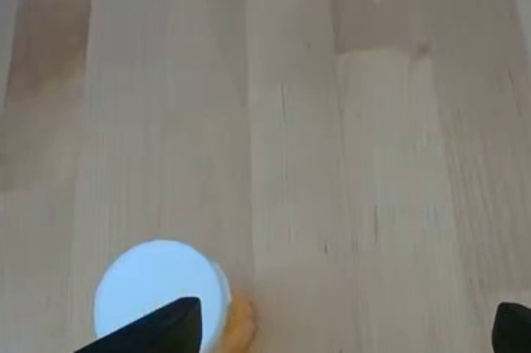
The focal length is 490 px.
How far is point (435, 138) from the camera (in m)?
0.236
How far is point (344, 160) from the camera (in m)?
0.239
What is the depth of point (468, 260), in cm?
21.8
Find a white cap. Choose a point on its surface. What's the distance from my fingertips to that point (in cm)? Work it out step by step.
Where the fingertips would meet: pixel (349, 326), depth ≈ 11.0 cm
White cap: pixel (160, 273), depth ≈ 16.5 cm
Forward = object depth - fingertip depth = 16.5 - 11.0 = 5.5 cm
Right of the fingertips ≈ -5.9 cm
Down from the fingertips ≈ -0.8 cm
Straight-line distance = sqrt(forward^2 + right^2 + down^2) = sqrt(5.5^2 + (-5.9)^2 + (-0.8)^2) = 8.1 cm
